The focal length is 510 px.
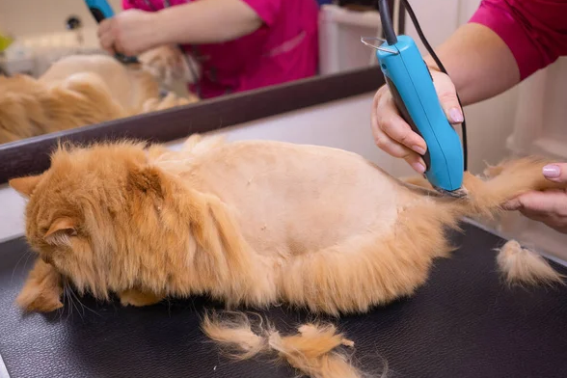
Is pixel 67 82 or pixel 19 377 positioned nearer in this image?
pixel 19 377

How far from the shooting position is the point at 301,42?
1.19 meters

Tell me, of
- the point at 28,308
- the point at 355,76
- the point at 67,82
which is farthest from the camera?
the point at 355,76

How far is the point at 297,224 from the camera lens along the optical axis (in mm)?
622

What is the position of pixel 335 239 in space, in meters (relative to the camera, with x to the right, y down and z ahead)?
(0.06, 0.06, 0.62)

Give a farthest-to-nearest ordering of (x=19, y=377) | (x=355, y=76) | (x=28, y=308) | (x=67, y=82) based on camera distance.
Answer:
(x=355, y=76), (x=67, y=82), (x=28, y=308), (x=19, y=377)

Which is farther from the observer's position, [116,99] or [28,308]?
[116,99]

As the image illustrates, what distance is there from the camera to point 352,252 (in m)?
0.62

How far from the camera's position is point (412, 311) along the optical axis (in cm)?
65

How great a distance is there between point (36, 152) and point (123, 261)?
0.33 meters

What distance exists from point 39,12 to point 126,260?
0.63 metres

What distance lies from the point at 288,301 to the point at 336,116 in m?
0.57

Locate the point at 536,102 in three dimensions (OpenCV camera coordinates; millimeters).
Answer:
(511, -174, 1030)

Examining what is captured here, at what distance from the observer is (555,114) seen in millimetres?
1023

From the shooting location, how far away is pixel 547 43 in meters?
0.83

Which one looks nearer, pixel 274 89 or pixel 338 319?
pixel 338 319

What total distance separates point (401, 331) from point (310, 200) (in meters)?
0.19

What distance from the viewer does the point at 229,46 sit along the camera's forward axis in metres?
1.08

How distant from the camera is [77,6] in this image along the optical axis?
3.28ft

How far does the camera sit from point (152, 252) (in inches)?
23.9

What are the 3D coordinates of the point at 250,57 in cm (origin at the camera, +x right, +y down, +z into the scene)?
(-7, -28, 111)

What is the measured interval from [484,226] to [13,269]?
2.54 feet

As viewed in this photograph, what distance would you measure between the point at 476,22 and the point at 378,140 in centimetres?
33
